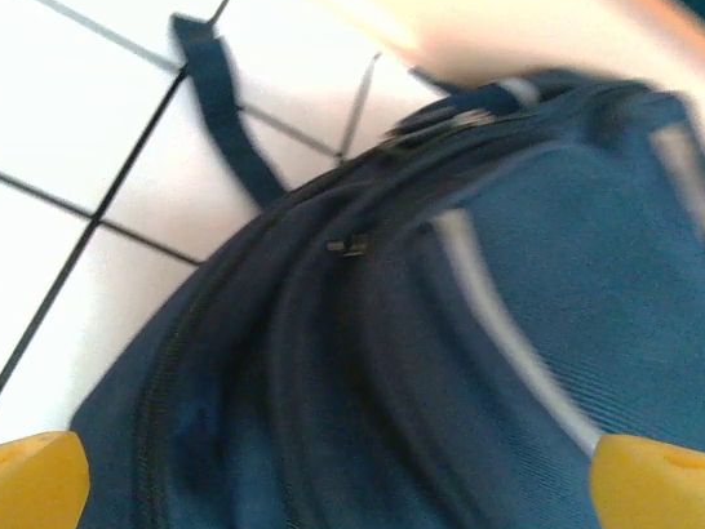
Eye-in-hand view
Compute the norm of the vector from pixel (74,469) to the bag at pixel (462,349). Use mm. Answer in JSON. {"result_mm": 104}
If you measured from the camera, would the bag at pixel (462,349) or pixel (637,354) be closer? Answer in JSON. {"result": "bag at pixel (462,349)"}
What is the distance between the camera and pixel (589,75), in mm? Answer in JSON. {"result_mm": 363}
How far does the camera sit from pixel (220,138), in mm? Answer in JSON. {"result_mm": 270}
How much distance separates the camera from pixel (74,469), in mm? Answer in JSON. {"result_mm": 88}
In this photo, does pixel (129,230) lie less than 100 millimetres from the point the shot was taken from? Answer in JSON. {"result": false}
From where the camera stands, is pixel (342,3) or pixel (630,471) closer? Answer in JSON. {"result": "pixel (630,471)"}
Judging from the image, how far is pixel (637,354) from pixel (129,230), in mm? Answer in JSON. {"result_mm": 212}
